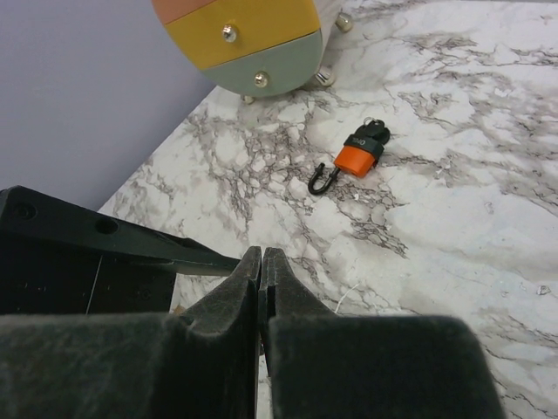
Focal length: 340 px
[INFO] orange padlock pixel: (358, 159)
